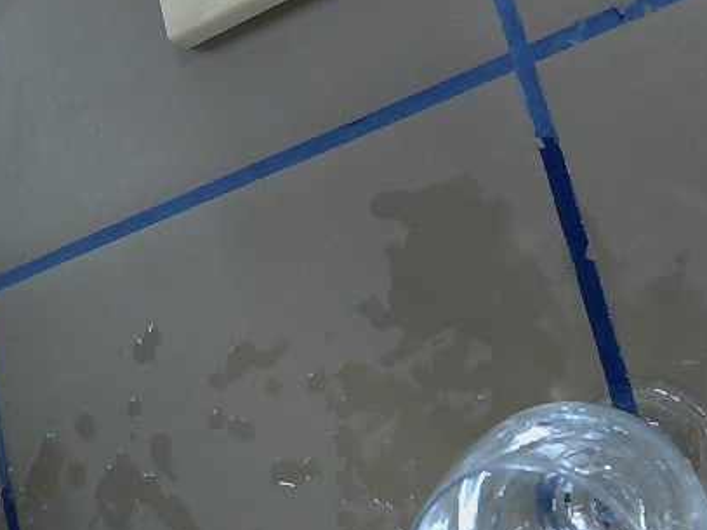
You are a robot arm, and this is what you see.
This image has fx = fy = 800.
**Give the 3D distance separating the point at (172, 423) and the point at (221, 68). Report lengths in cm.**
20.8 cm

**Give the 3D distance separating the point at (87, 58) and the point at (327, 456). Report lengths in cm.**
29.5 cm

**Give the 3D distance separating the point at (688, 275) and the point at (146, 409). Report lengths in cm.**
31.6 cm

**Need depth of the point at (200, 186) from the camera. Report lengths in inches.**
18.9 in

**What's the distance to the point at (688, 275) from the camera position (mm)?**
348 mm

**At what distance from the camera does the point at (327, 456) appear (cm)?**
42.8 cm

